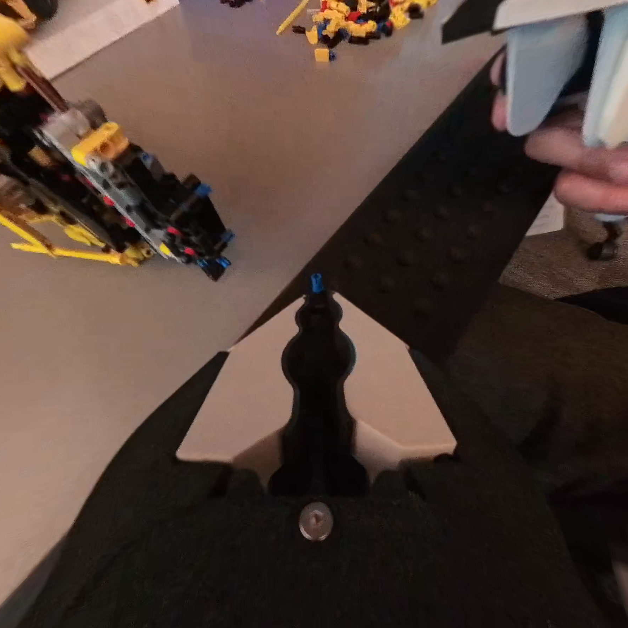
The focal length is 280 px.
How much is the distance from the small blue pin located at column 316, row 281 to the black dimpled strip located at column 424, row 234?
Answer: approximately 7.7cm
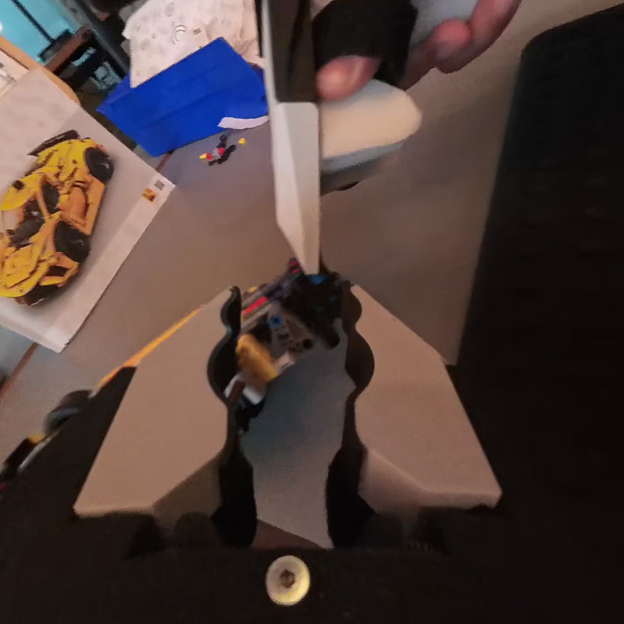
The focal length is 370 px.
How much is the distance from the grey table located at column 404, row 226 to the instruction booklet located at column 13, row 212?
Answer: approximately 40.7cm
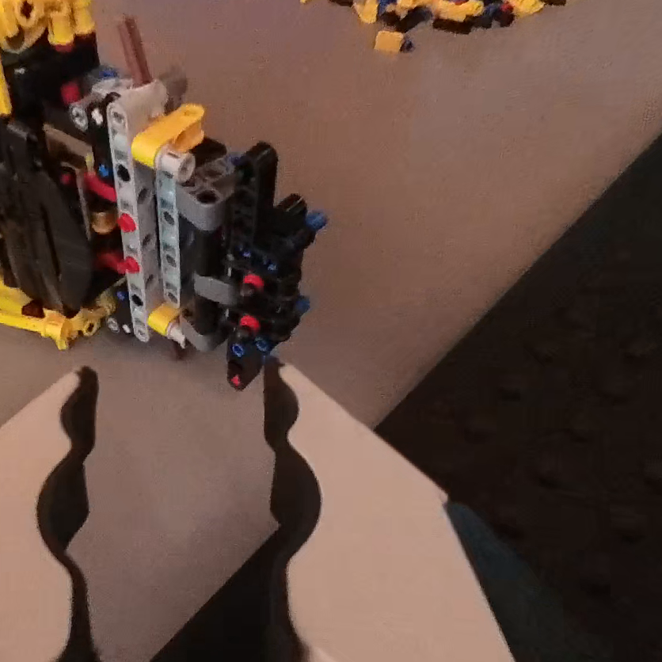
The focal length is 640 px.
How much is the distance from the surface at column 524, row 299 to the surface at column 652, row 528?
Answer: approximately 9.3cm
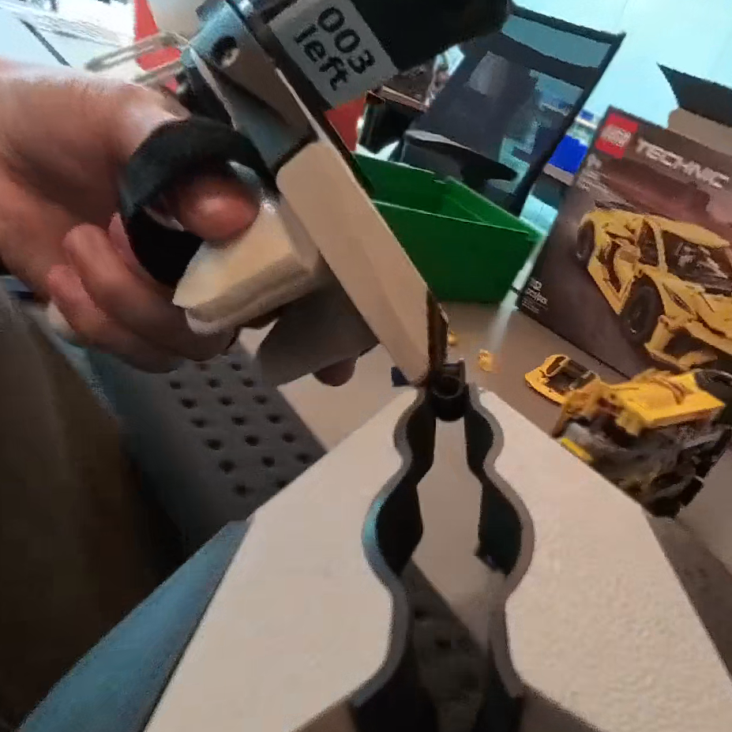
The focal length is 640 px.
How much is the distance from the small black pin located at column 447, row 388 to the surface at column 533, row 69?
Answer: approximately 156.8cm
